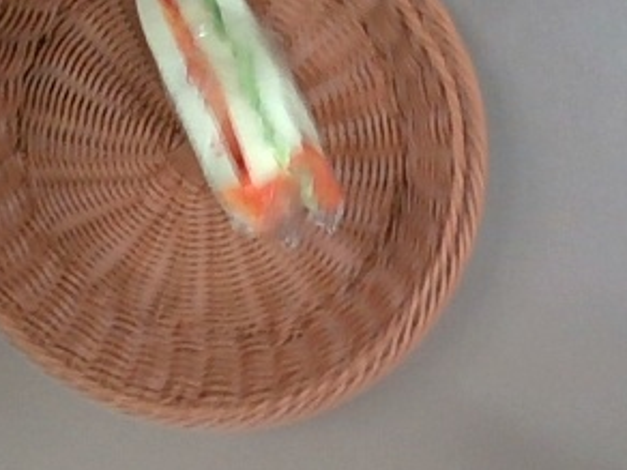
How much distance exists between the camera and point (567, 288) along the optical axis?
1.582 ft

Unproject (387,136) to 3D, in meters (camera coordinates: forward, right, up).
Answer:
(0.450, 0.039, 0.053)

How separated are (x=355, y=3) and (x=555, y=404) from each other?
26.3cm

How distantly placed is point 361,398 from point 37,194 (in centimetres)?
23.0

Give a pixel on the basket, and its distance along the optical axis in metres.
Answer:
[59,226], 0.483 metres

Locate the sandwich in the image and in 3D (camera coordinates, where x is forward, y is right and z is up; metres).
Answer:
(235, 99), at (0.353, -0.034, 0.058)

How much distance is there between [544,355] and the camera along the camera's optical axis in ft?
1.63

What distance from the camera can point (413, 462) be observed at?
0.53 m

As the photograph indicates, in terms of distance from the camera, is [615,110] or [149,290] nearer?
[615,110]

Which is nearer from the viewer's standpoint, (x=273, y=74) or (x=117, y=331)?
(x=273, y=74)

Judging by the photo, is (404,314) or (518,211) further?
(518,211)

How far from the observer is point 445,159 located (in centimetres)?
41.7

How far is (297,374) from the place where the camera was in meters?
0.46

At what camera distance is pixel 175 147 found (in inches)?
18.01

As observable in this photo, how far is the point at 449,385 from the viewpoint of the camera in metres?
0.51

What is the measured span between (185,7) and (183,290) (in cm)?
17.1

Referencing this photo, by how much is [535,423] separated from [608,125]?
7.19 inches

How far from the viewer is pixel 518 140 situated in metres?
0.46

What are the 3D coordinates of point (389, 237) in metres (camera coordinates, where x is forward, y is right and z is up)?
(0.465, 0.041, -0.001)
